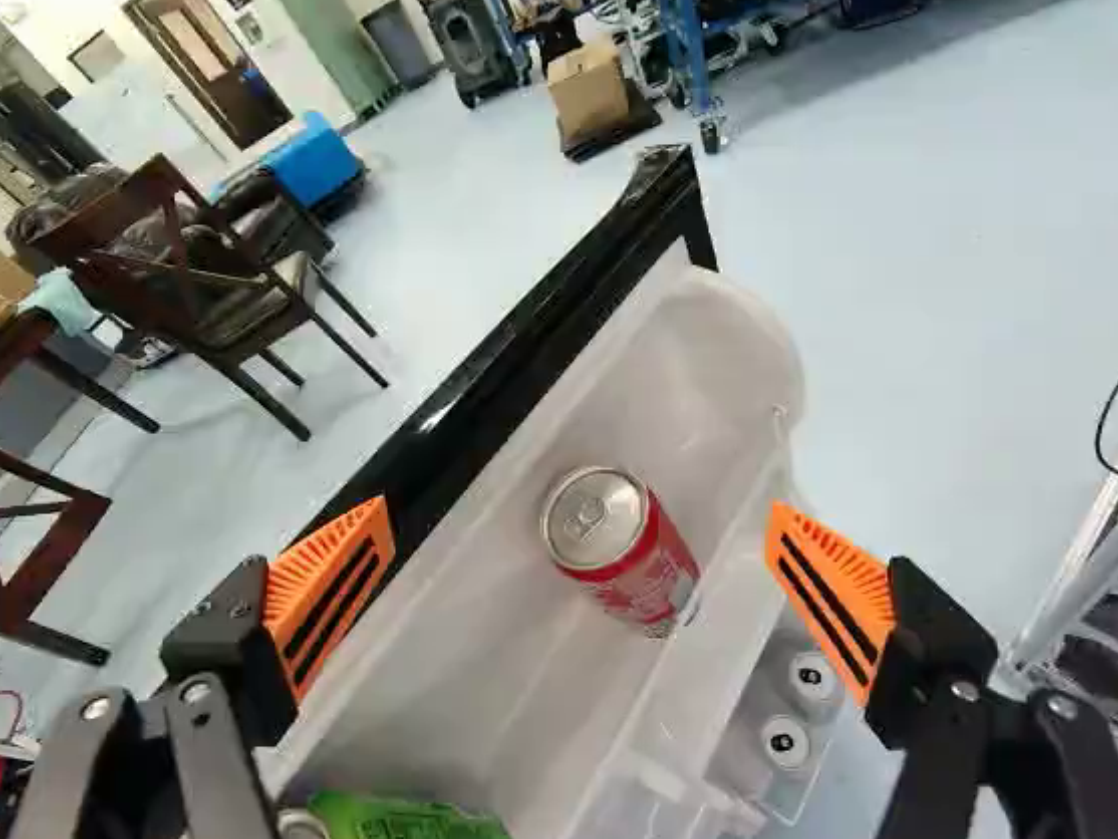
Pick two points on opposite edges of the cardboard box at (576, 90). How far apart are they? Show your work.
Physical size: about 35.5 cm
Edge pixels: (552, 97), (620, 78)
Size in pixels = sqrt((620 - 552)^2 + (97 - 78)^2) = 71 px
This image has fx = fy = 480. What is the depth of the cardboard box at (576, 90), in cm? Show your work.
Distance = focal length * physical size / size in pixels = 480 * 35.5 / 71 = 240.0 cm
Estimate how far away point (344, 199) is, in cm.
377.0
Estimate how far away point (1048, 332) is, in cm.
97.5
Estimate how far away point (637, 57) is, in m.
2.583
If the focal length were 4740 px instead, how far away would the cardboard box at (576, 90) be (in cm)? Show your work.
Distance = focal length * physical size / size in pixels = 4740 * 35.5 / 71 = 2370.0 cm
